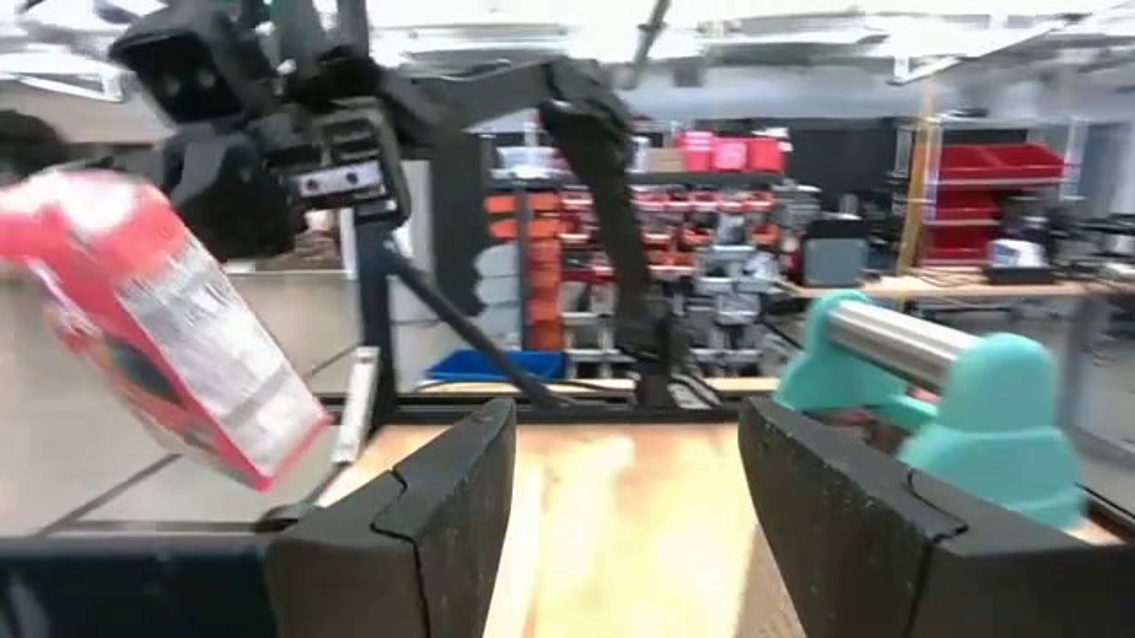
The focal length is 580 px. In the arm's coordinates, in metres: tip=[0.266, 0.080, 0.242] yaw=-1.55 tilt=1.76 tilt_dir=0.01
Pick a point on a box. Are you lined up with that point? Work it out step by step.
Box: pixel (151, 328)
Going straight down, the gripper lands: below the image
Gap right in the image ≈ -0.150 m
Gap up in the image ≈ 0.083 m
Image right, in the arm's axes = (cos(yaw), sin(yaw)) = (cos(-1.55), sin(-1.55)) = (0.021, -1.000)
Image up, in the arm's axes = (-sin(yaw), cos(yaw)) = (1.000, 0.021)
Move = gap right · image right + gap up · image up = -0.150 · (0.021, -1.000) + 0.083 · (1.000, 0.021) = (0.080, 0.152) m
New position = tip + move = (0.266, 0.080) + (0.080, 0.152) = (0.346, 0.232) m
Length of the move = √(0.080² + 0.152²) = 0.172 m
Lined up (within 0.02 m)? 0.172 ≥ 0.02, so no
